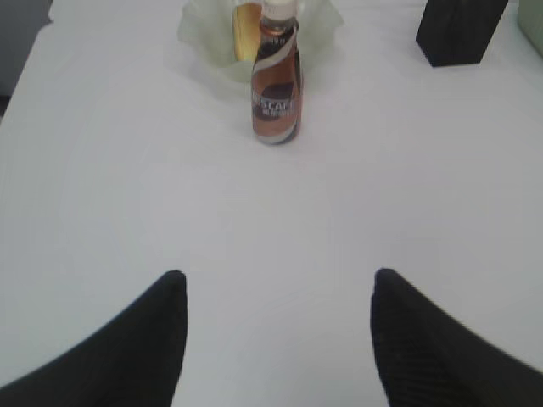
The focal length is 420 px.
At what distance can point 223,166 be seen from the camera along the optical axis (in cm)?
46.1

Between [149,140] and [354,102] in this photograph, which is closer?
[149,140]

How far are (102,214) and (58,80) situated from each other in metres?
0.24

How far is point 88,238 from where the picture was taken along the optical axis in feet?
1.32

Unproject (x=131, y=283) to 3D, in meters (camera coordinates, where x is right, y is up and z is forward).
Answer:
(-0.124, -0.083, 0.372)

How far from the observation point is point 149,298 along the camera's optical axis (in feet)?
0.32

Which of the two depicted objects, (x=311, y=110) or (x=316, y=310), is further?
(x=311, y=110)

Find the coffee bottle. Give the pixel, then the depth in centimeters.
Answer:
[276,92], 42.5 centimeters

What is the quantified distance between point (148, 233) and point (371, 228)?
0.22 m

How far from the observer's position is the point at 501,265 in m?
0.39

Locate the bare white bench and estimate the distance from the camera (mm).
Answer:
(127, 169), 457 mm

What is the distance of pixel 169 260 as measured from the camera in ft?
1.27

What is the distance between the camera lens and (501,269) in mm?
386

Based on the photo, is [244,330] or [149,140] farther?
[149,140]

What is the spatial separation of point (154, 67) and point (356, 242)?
0.37 meters

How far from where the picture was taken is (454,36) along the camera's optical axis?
1.780 feet

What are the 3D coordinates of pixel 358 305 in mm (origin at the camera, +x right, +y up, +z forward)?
(75, -100, 362)

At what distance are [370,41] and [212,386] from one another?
507 mm

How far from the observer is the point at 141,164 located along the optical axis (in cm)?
46.2
